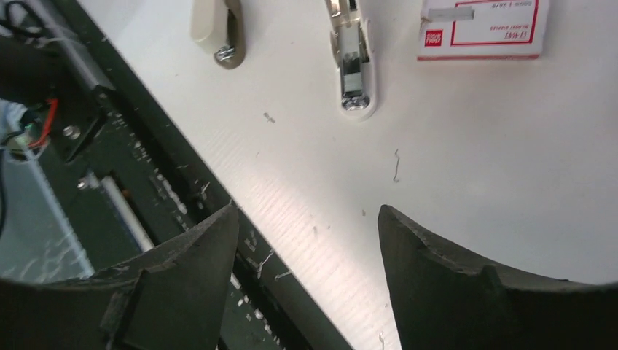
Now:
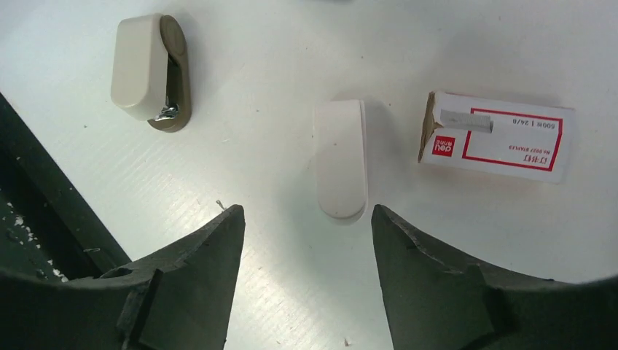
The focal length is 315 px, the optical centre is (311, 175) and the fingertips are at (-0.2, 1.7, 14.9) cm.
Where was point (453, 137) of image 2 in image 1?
[441, 29]
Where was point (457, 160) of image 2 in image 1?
[446, 49]
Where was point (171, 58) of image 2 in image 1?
[231, 13]
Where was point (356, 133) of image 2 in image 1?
[363, 39]
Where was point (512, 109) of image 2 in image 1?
out of view
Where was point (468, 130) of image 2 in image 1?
[453, 20]
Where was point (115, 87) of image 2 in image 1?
[193, 24]
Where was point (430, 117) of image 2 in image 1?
[421, 17]
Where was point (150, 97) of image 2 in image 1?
[215, 33]
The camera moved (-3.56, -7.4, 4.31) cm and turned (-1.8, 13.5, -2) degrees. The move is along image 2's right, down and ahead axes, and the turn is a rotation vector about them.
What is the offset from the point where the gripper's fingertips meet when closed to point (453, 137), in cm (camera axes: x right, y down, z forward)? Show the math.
Same point in image 1: (441, 29)
Lens distortion: small
With the camera's turn undone = (441, 29) rotated by (1.8, -13.5, 2) degrees = (366, 30)
Shift in y = 30 - 137 = -107 px
Pixels from centre = 30 - 175 = -145 px
Depth = (focal length · move down - pixels from centre · move ahead) / shift = (315 · (-7.4) - (-145) · 4.31) / (-107) = (-2331 - (-624.95)) / (-107) = -1706.05 / (-107) = 15.9 cm
Right of the camera = (x - centre x) · depth / focal length = (453 - 311) · 15.9 / 315 = 7.2 cm
Down from the camera = (y - centre y) · depth / focal length = (137 - 175) · 15.9 / 315 = -1.9 cm
Offset = (right, down, depth) - fingertips = (7.2, -1.9, 15.9) - (-0.2, 1.7, 14.9) = (7.4, -3.6, 1.0) cm
Between the fingers? no
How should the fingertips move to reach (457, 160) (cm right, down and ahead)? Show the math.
Same point in image 1: (446, 49)
Lens distortion: small
With the camera's turn undone = (446, 49) rotated by (1.8, -13.5, 2) degrees = (370, 50)
Shift in y = 50 - 160 = -110 px
Pixels from centre = 50 - 175 = -125 px
Depth = (focal length · move down - pixels from centre · move ahead) / shift = (315 · (-7.4) - (-125) · 4.31) / (-110) = (-2331 - (-538.75)) / (-110) = -1792.25 / (-110) = 16.3 cm
Right of the camera = (x - centre x) · depth / focal length = (457 - 311) · 16.3 / 315 = 7.6 cm
Down from the camera = (y - centre y) · depth / focal length = (160 - 175) · 16.3 / 315 = -0.8 cm
Offset = (right, down, depth) - fingertips = (7.6, -0.8, 16.3) - (-0.2, 1.7, 14.9) = (7.8, -2.5, 1.4) cm
Between the fingers? no
